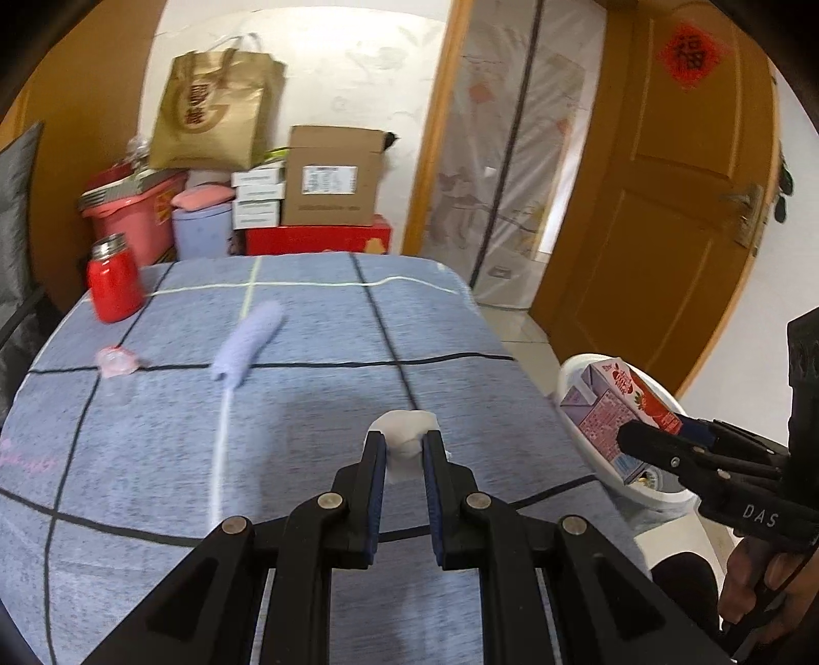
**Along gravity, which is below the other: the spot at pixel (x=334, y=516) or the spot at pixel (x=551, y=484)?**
the spot at pixel (x=551, y=484)

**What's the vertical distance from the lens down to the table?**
7.5 in

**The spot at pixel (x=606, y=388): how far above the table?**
4.0 in

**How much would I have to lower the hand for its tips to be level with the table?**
3.3 in

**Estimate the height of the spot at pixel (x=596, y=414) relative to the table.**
3.4 in

